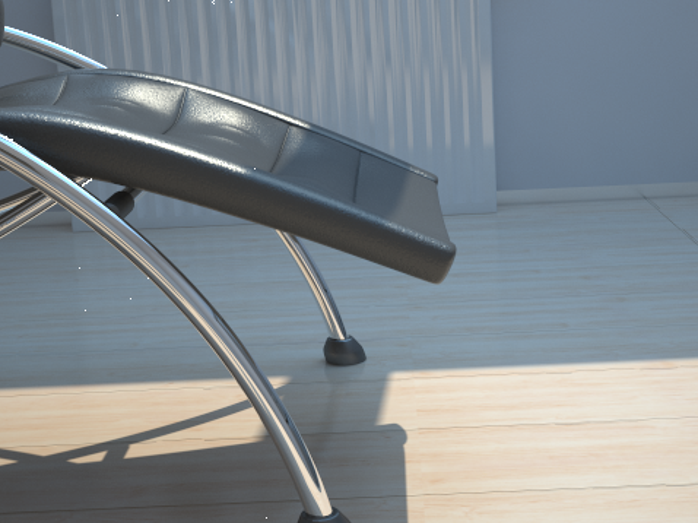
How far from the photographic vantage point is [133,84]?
2066mm

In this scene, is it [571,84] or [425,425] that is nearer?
[425,425]

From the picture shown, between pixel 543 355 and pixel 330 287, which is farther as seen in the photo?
pixel 330 287

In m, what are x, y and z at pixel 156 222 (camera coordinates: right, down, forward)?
(-0.54, -0.11, 3.66)

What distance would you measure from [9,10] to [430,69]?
120 cm

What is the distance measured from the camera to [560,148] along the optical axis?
146 inches

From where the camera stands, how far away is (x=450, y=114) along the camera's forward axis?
3.57 meters

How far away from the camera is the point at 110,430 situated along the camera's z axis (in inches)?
81.1

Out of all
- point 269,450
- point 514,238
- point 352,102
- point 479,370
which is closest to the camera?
point 269,450

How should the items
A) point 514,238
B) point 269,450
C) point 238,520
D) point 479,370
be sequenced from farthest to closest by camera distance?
point 514,238
point 479,370
point 269,450
point 238,520

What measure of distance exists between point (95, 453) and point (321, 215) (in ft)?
2.04

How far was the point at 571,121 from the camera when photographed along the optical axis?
12.1ft

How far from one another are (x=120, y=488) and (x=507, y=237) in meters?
1.69

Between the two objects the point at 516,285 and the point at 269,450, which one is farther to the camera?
the point at 516,285

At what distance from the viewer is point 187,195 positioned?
5.14ft

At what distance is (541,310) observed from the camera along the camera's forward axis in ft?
8.56

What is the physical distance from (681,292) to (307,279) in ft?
2.80

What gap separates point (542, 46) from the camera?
12.0 ft

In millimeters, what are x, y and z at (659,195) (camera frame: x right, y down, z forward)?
(900, -193, 3732)

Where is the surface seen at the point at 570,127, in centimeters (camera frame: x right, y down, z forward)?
(64, -38, 370)

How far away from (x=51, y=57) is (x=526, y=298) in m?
1.09

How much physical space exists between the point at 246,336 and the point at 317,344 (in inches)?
6.3

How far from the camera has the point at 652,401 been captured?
2054 millimetres
